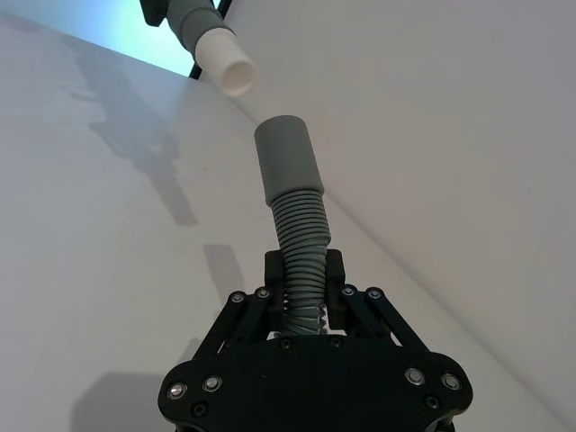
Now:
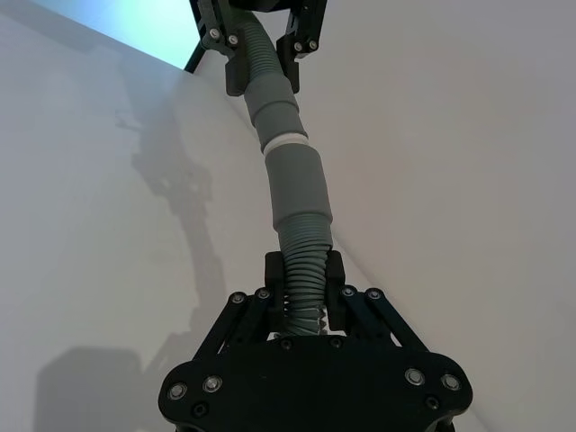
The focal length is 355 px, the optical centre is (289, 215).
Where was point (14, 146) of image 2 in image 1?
[27, 152]
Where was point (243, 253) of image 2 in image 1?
[264, 243]
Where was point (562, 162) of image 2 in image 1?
out of view
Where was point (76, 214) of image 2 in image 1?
[93, 213]
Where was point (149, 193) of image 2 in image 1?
[164, 190]
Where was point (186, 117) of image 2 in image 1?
[193, 120]
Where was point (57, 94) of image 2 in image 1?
[64, 104]
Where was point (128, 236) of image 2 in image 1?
[146, 231]
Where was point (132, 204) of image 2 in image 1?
[148, 202]
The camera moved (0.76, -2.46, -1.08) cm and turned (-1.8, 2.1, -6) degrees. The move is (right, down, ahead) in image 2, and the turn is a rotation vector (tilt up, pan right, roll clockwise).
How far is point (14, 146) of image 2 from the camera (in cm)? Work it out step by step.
In image 1: (27, 152)
Lens distortion: small
Without the rotation = (27, 152) rotated by (1.8, -2.1, 6) degrees = (13, 110)
Shift in y = 110 - 146 = -36 px
Pixels from centre = 110 - 215 = -105 px
Depth = (focal length * move down - pixels from centre * move ahead) / shift = (355 * (-2.46) - (-105) * (-1.08)) / (-36) = (-873.3 - 113.4) / (-36) = -986.7 / (-36) = 27.4 cm
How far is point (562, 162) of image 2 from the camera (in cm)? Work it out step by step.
In image 1: out of view, so can't triangulate
Estimated depth ≈ 34.6 cm
